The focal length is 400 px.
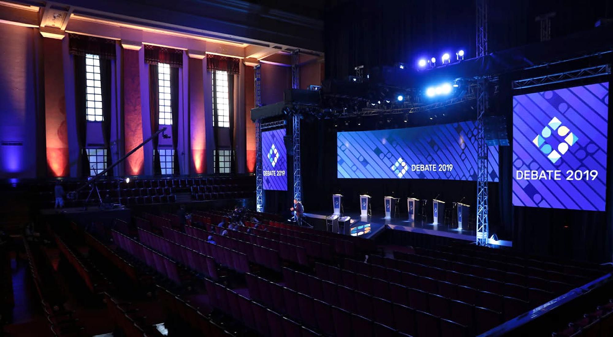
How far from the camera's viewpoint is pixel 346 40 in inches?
627

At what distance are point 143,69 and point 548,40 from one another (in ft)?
51.4

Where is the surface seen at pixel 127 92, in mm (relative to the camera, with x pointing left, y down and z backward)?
(7699, -3271, -17141)

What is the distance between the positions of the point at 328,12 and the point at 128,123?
9843mm

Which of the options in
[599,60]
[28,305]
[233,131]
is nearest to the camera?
[28,305]

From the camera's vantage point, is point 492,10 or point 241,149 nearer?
point 492,10

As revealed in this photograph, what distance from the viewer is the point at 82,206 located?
45.2 ft

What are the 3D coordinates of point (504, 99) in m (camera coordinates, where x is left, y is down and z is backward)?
(-4.47, -1.55, -8.98)

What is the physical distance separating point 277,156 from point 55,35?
9714 millimetres

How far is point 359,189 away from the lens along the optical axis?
54.0ft

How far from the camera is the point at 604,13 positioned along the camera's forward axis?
8.46 meters

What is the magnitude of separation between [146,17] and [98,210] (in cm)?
743

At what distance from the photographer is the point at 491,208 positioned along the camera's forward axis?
11680mm

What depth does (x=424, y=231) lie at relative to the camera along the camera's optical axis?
36.7 feet

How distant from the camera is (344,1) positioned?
16078mm

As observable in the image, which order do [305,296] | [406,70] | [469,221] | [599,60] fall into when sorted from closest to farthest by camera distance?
1. [305,296]
2. [599,60]
3. [406,70]
4. [469,221]

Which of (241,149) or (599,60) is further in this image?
(241,149)

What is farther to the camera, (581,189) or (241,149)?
(241,149)

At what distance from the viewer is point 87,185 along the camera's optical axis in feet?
47.0

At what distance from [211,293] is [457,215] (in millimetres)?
9599

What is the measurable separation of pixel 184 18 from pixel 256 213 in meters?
8.22

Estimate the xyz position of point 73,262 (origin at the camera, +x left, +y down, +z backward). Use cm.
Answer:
(379, 152, -646)

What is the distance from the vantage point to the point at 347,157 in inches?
639
